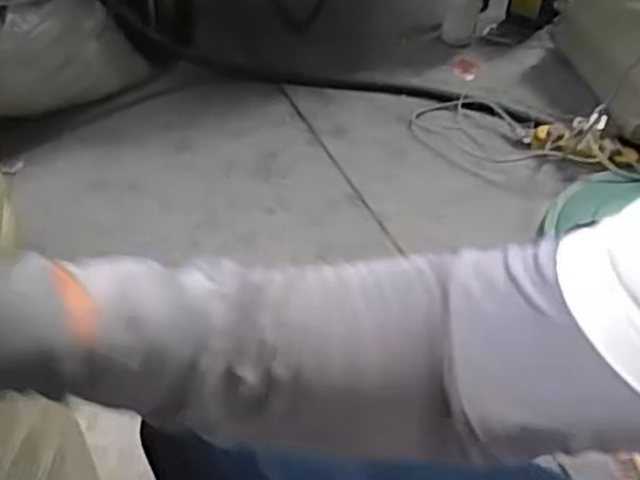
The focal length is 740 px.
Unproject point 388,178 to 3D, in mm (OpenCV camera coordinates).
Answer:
(119, -115, 1406)

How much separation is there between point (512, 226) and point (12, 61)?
1011mm

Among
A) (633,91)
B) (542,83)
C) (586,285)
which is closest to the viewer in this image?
(586,285)

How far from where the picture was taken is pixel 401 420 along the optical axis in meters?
0.359

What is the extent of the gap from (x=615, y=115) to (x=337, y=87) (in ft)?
1.854

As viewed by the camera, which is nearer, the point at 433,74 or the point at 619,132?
the point at 619,132

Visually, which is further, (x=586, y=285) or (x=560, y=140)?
(x=560, y=140)

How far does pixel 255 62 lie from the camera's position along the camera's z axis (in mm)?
1749

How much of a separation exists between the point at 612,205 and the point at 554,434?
3.448 ft

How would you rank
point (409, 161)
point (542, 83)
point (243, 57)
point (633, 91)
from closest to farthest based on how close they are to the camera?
point (633, 91), point (409, 161), point (542, 83), point (243, 57)

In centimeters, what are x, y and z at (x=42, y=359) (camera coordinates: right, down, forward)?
(-10.4, 4.5, 26.4)

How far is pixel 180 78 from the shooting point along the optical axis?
157.6cm

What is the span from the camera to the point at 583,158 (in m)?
1.355

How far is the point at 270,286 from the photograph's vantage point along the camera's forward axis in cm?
35.8

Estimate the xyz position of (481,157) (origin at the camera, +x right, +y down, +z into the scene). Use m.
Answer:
(0.286, -0.153, 1.425)

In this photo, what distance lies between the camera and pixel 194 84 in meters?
1.575

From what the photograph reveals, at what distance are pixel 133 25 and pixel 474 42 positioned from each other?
0.737 meters

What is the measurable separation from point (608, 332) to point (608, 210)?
1.061 metres

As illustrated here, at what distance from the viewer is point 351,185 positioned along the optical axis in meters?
1.389

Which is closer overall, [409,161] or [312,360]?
[312,360]

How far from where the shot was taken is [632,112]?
1305 millimetres

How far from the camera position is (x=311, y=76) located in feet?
5.610

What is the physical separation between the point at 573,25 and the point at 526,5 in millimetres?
202
